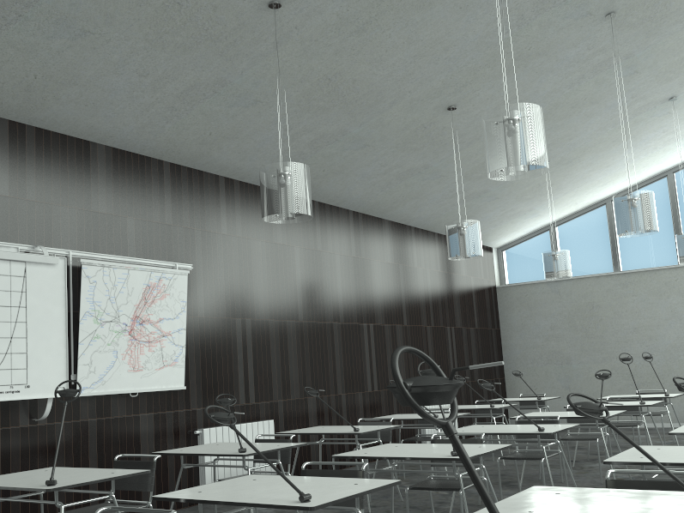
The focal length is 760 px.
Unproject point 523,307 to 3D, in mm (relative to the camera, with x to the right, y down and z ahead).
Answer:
(3200, 904, 13430)

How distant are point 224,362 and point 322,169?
8.08 feet

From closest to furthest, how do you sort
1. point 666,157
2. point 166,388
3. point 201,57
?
point 201,57, point 166,388, point 666,157

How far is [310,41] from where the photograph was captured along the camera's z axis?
6.27 metres

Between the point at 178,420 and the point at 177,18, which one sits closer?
the point at 177,18

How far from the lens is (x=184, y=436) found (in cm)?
698

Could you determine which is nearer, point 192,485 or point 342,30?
point 342,30

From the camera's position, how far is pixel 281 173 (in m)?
5.23

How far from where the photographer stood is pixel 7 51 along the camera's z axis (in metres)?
5.29

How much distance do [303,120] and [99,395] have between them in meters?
3.18

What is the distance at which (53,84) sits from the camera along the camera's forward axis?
18.9 ft

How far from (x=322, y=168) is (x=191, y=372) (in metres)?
2.77

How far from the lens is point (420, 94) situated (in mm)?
7646

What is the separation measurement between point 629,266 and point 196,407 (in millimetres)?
8430

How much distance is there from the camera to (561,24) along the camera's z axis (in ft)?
23.7

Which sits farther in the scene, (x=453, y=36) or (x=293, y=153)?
(x=293, y=153)

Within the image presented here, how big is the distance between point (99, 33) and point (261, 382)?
3.96 m

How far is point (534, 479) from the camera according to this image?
294 inches

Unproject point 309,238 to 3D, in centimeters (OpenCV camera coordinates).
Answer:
(-39, -22, 911)

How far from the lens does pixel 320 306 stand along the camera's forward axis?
358 inches

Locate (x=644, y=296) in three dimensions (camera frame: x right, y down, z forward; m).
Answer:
(4.90, 0.65, 12.31)

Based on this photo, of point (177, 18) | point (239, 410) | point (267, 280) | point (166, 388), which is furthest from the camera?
point (267, 280)

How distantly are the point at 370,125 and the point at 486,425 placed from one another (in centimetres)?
336
